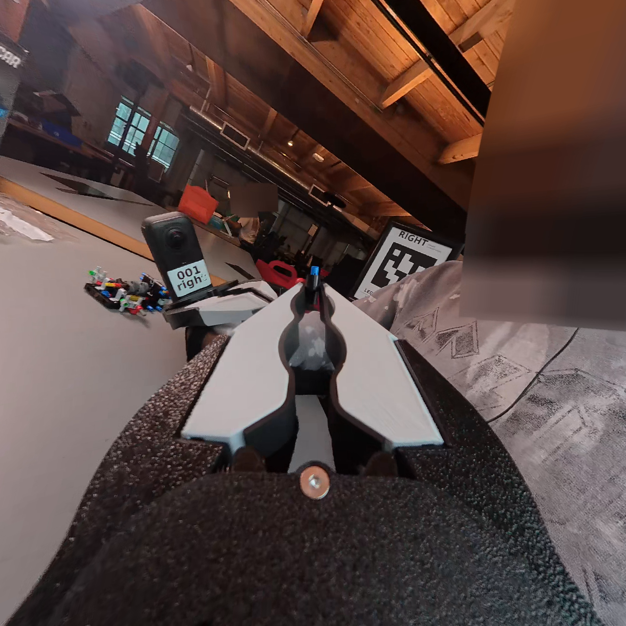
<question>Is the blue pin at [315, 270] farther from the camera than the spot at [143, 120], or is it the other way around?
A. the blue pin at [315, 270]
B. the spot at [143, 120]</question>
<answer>B.</answer>
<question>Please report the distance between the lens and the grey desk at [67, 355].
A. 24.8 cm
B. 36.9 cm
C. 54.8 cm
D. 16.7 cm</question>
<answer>A.</answer>
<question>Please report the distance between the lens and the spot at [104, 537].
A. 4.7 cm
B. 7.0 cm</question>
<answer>A.</answer>
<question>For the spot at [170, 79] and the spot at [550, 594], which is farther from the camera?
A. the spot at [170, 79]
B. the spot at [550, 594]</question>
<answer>A.</answer>
